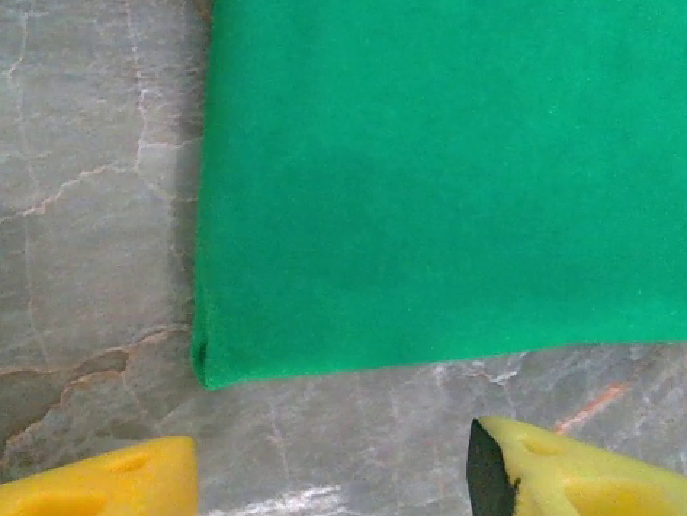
[INFO] the spot at pixel x=106, y=196 observed depth: 10.9 cm.
[INFO] the spot at pixel x=140, y=342 observed depth: 11.3 cm.
[INFO] the spot at pixel x=317, y=380 observed depth: 13.6 cm.
[INFO] the spot at pixel x=654, y=343 observed depth: 22.0 cm.
[INFO] the spot at pixel x=668, y=99 observed depth: 21.0 cm.
[INFO] the spot at pixel x=238, y=326 observed depth: 11.8 cm.
[INFO] estimated depth of the spot at pixel x=557, y=356: 18.7 cm.
